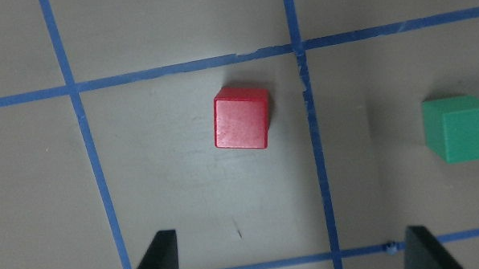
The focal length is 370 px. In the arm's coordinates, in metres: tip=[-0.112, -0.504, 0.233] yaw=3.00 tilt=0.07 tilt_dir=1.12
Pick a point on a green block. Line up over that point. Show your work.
Green block: at (461, 124)
Spot straight below the gripper: (277, 116)
Error right in the image ≈ 0.162 m
Error up in the image ≈ 0.001 m
Image right, in the arm's axes = (cos(yaw), sin(yaw)) = (cos(3.00), sin(3.00)) = (-0.990, 0.141)
Image up, in the arm's axes = (-sin(yaw), cos(yaw)) = (-0.141, -0.990)
Move = error right · image right + error up · image up = 0.162 · (-0.990, 0.141) + 0.001 · (-0.141, -0.990) = (-0.161, 0.022) m
Target = tip + move = (-0.112, -0.504) + (-0.161, 0.022) = (-0.273, -0.482) m
Length of the move = √((-0.161)² + 0.022²) = 0.162 m
Lined up already (within 0.02 m)? 0.162 ≥ 0.02, so no
